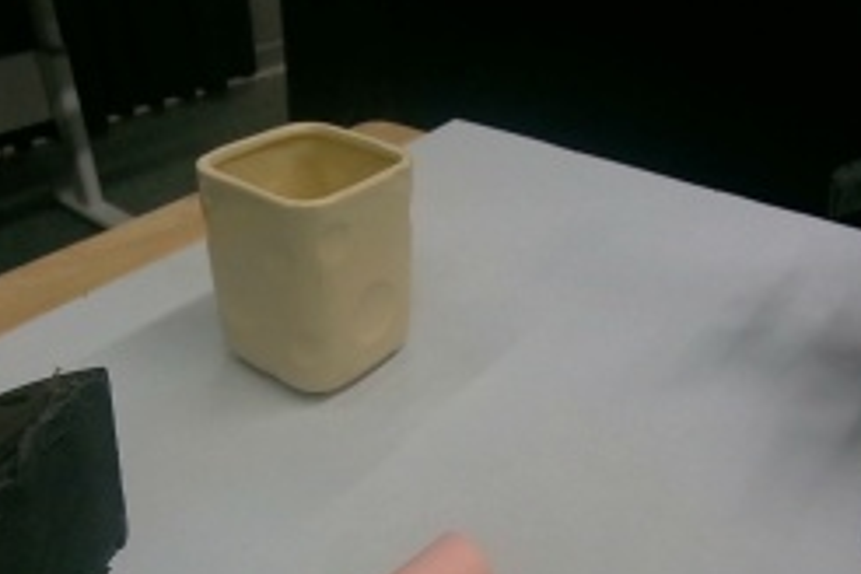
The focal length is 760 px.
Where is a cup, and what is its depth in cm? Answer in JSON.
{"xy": [344, 208], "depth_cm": 33.3}
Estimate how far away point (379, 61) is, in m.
1.121
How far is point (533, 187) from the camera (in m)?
0.602
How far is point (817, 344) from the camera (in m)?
0.442
